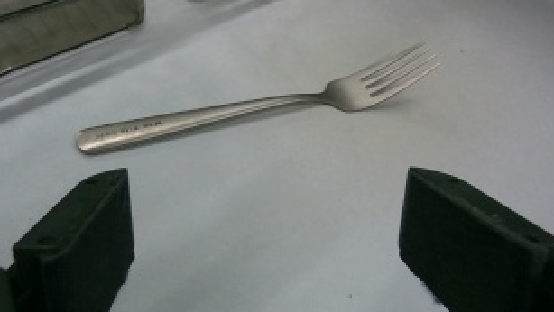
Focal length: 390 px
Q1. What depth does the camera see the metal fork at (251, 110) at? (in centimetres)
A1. Roughly 20.5 cm.

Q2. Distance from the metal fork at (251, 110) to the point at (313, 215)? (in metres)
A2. Roughly 0.063 m.

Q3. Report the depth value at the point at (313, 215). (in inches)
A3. Roughly 7.2 in.

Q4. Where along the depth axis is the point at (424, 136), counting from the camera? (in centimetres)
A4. Roughly 23.2 cm.

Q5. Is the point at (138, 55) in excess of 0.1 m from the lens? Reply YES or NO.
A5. YES.

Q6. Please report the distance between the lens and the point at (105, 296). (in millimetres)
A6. Roughly 76 mm.

